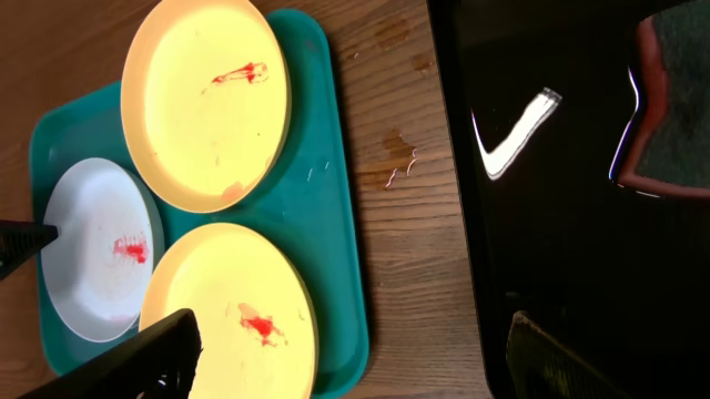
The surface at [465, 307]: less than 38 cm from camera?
yes
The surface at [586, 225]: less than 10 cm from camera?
no
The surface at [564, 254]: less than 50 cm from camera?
yes
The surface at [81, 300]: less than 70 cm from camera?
yes
